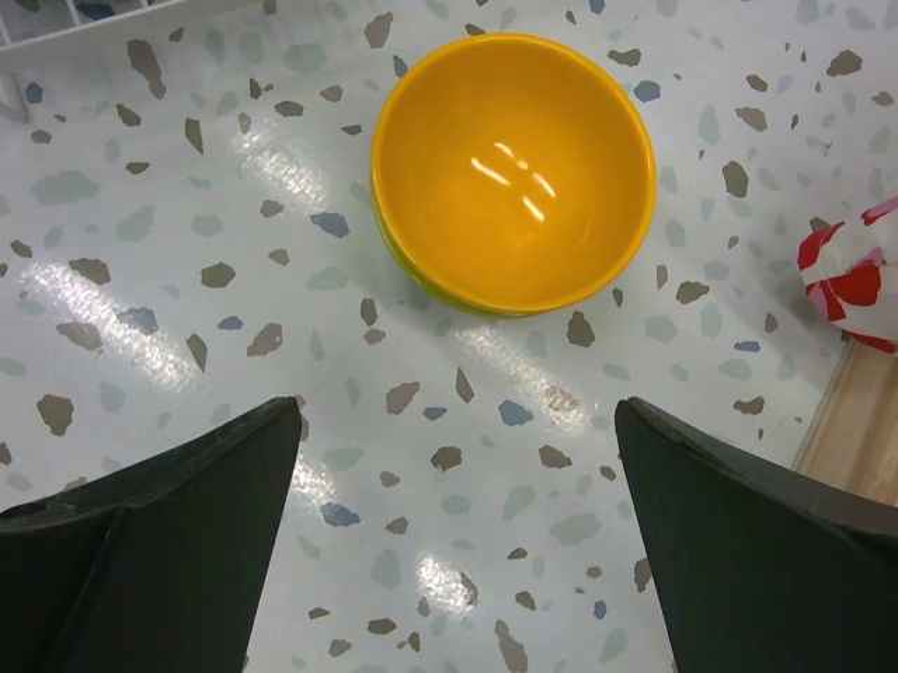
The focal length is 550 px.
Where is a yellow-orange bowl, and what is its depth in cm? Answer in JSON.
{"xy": [512, 168], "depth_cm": 25.5}
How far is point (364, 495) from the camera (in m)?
0.277
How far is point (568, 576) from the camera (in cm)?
29.2
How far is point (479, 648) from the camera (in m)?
0.284
